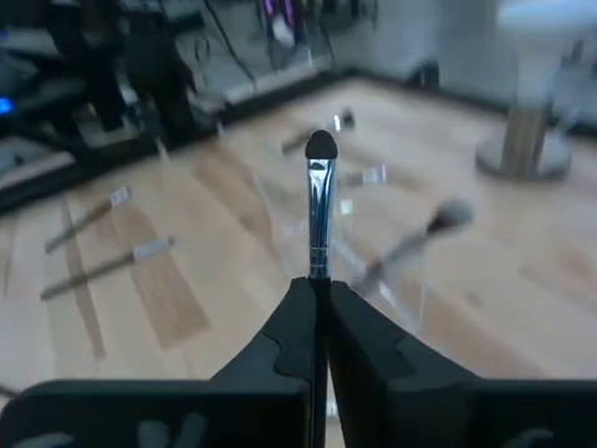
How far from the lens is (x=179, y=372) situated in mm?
317

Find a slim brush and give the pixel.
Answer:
(319,205)

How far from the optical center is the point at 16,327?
1.263ft

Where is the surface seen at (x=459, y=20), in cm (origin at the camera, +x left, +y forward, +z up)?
(-160.1, 408.8, 203.1)

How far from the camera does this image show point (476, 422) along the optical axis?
37 mm

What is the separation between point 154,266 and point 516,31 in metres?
0.43

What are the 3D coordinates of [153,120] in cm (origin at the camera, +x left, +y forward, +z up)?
(24.8, 67.8, 17.7)

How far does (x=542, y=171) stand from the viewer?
443 millimetres

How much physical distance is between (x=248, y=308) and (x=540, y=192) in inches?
12.84

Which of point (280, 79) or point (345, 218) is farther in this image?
point (280, 79)

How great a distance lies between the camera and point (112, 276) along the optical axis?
42.7 cm

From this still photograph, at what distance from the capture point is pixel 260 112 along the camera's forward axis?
73.6cm

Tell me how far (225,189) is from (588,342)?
1.355 feet

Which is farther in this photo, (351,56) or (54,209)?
(351,56)

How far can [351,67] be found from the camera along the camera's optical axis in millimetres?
815

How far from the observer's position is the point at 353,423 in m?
0.08

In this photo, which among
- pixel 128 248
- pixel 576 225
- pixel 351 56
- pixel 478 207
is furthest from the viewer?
pixel 351 56

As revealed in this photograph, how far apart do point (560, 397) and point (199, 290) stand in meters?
0.38
